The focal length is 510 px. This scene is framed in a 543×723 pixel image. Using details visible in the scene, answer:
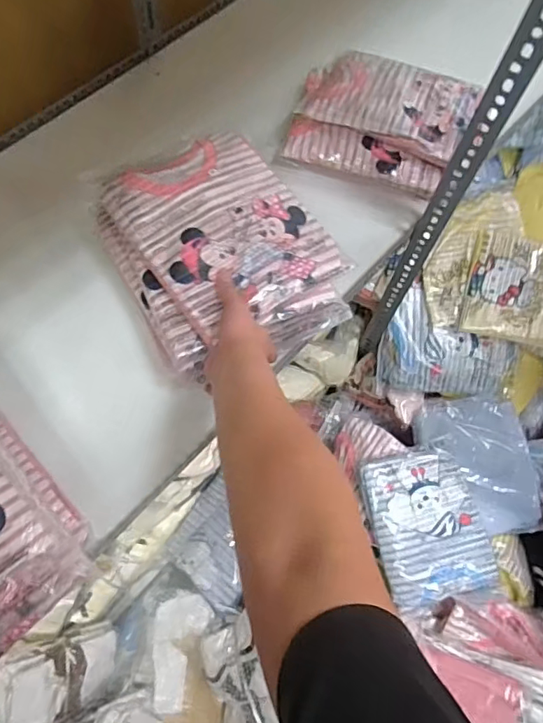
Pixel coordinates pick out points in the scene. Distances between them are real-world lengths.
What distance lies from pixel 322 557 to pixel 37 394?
1.735 feet

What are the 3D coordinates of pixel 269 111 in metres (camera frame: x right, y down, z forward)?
(-0.004, -0.432, 0.878)

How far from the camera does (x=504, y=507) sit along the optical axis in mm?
1053

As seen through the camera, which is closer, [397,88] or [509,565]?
[397,88]

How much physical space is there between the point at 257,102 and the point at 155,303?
1.559 feet

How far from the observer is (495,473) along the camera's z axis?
3.467 ft

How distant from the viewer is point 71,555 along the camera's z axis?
0.554m

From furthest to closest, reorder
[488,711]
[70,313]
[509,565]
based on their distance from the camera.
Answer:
[509,565]
[488,711]
[70,313]

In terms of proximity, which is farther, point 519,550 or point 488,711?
point 519,550

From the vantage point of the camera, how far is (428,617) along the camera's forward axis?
0.966 meters

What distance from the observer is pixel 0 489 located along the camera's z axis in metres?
0.523

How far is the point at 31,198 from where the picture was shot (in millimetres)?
762

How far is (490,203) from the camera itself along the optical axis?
1082 millimetres

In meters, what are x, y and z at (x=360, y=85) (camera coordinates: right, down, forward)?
(0.141, -0.439, 0.807)

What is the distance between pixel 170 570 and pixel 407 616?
1.749ft

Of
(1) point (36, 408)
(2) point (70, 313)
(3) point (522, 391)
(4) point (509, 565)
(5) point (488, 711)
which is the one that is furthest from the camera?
(3) point (522, 391)

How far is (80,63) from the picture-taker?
39.35 inches

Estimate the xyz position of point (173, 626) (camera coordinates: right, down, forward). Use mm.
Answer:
(-194, 526, 1009)

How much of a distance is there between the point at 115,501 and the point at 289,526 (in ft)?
1.209

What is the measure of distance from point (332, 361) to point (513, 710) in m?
0.717

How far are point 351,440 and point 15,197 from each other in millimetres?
743

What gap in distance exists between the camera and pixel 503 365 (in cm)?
106.9

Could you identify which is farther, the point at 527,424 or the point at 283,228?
the point at 527,424
